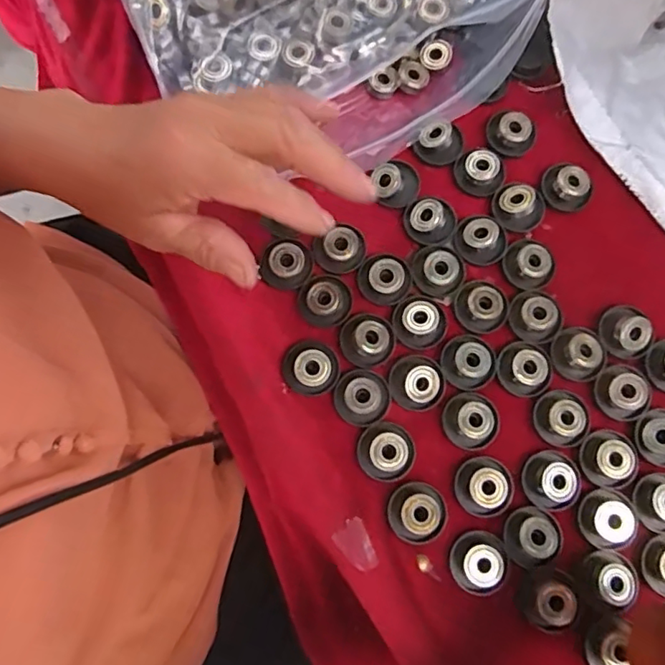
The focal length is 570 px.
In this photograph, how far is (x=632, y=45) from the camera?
14.90 inches

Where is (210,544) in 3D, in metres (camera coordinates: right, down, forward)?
(-0.089, 0.155, 0.413)

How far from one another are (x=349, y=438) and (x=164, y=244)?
5.93 inches

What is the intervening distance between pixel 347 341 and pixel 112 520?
0.172m

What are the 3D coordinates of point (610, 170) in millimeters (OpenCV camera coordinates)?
(182, -106, 370)

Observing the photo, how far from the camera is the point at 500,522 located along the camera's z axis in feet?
1.064

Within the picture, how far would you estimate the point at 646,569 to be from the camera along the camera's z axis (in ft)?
1.057

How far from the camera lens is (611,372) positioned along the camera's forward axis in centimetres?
34.2

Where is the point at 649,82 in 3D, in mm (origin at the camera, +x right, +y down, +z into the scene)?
(211, -166, 376)

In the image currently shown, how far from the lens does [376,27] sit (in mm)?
368

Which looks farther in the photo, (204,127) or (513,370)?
(513,370)

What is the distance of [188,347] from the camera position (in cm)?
44.2

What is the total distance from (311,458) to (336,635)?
0.151 m

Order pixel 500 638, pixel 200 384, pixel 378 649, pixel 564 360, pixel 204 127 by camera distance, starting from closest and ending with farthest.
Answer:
pixel 204 127 → pixel 500 638 → pixel 564 360 → pixel 378 649 → pixel 200 384

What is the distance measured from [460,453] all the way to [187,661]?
248 millimetres

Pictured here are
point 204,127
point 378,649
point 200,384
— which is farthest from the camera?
point 200,384

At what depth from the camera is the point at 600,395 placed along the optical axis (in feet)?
1.113

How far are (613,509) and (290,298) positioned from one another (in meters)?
0.223

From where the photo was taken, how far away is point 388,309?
1.146ft

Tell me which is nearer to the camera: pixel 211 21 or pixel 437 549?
pixel 437 549

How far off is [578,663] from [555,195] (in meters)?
0.276

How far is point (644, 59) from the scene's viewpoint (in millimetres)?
378

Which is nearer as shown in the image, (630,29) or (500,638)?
(500,638)
